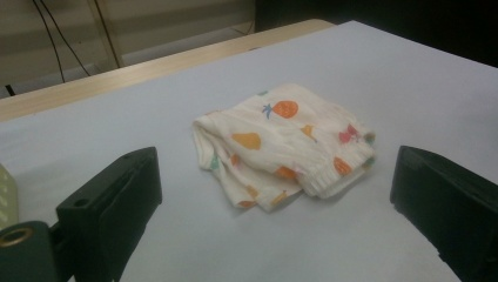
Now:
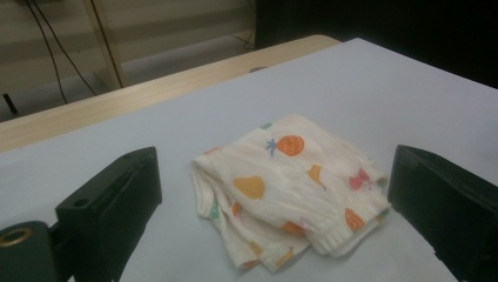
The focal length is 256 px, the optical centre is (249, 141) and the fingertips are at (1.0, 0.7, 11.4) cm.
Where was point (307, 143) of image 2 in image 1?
[300, 107]
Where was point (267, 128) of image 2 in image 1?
[263, 95]
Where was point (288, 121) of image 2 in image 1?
[283, 89]
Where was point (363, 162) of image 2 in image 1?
[352, 122]
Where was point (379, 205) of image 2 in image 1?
[366, 153]
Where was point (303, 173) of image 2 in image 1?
[296, 129]
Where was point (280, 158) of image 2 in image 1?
[275, 119]
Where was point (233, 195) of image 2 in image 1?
[232, 147]
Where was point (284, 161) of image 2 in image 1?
[279, 122]
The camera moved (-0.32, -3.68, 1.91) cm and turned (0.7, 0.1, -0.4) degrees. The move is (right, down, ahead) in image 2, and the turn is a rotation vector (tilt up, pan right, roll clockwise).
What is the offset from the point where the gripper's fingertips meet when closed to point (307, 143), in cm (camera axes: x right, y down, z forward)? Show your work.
Same point in image 1: (300, 107)
Lens distortion: small
Corrected for the turn = (300, 107) rotated by (-0.7, -0.1, 0.4) degrees = (300, 111)
Shift in y = 111 - 143 = -32 px
Pixels from centre = 111 - 141 = -30 px
Depth = (focal length * move down - pixels from centre * move ahead) / shift = (256 * (-3.68) - (-30) * 1.91) / (-32) = (-942.08 - (-57.3)) / (-32) = -884.78 / (-32) = 27.6 cm
Right of the camera = (x - centre x) * depth / focal length = (307 - 249) * 27.6 / 256 = 6.3 cm
Down from the camera = (y - centre y) * depth / focal length = (143 - 141) * 27.6 / 256 = 0.2 cm
From the fingertips = (right, down, depth) - fingertips = (6.3, 0.2, 27.6) - (1.0, 0.7, 11.4) = (5.3, -0.5, 16.2) cm
If I closed now, would that point be between the fingertips? no
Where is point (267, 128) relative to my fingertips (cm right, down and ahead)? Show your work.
Same point in image 1: (263, 95)
Lens distortion: small
Corrected for the turn = (263, 95) rotated by (-0.7, -0.1, 0.4) degrees = (263, 98)
Shift in y = 98 - 128 = -30 px
Pixels from centre = 98 - 141 = -43 px
Depth = (focal length * move down - pixels from centre * move ahead) / shift = (256 * (-3.68) - (-43) * 1.91) / (-30) = (-942.08 - (-82.13)) / (-30) = -859.95 / (-30) = 28.7 cm
Right of the camera = (x - centre x) * depth / focal length = (267 - 249) * 28.7 / 256 = 2.0 cm
Down from the camera = (y - centre y) * depth / focal length = (128 - 141) * 28.7 / 256 = -1.5 cm
From the fingertips = (right, down, depth) - fingertips = (2.0, -1.5, 28.7) - (1.0, 0.7, 11.4) = (1.0, -2.2, 17.3) cm
If I closed now, would that point be between the fingertips? no
